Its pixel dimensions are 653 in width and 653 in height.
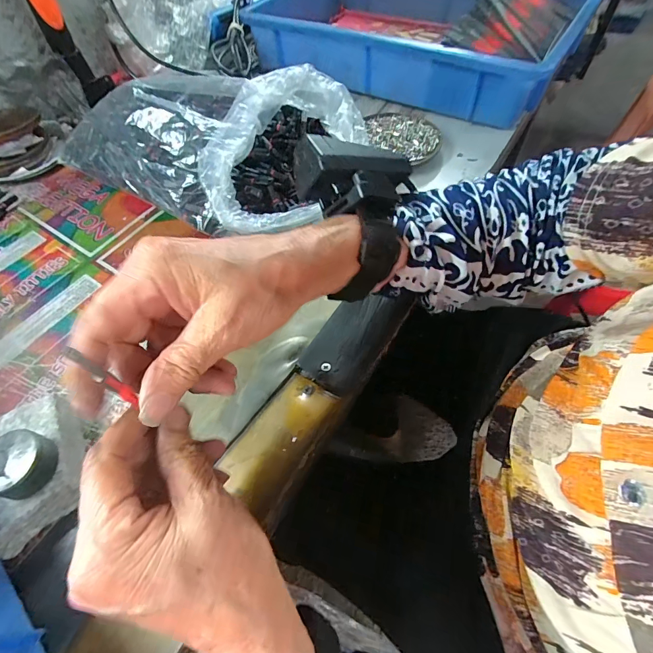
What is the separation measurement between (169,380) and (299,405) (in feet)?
0.425

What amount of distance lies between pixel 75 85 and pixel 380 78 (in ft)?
1.417

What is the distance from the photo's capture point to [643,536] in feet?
0.630

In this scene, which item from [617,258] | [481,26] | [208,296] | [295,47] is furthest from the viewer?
[295,47]

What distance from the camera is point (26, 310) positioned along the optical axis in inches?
13.38

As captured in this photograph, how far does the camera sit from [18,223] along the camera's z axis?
0.411 metres

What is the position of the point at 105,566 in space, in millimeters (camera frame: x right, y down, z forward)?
(-82, 88, 132)

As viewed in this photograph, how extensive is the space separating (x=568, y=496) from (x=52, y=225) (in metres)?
0.548

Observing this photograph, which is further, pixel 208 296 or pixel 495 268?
pixel 495 268

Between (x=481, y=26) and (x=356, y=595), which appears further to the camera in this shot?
(x=481, y=26)

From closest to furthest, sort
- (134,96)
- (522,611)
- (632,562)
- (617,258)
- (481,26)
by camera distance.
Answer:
(632,562) < (617,258) < (522,611) < (134,96) < (481,26)

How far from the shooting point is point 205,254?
16.2 centimetres

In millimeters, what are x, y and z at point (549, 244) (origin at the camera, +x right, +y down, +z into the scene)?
(154, -58, 265)

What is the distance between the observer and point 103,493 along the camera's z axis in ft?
0.479

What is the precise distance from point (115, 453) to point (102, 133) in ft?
1.240

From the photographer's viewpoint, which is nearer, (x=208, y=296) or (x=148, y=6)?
(x=208, y=296)

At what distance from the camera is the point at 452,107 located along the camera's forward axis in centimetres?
48.8

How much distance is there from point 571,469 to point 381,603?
0.819ft

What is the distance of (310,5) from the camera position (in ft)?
2.366

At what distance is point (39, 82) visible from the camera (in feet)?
1.600

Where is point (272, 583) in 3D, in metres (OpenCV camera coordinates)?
(-0.025, 0.112, 0.160)

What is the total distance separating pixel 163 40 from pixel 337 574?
28.41 inches

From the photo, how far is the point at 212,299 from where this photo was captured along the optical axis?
163 millimetres
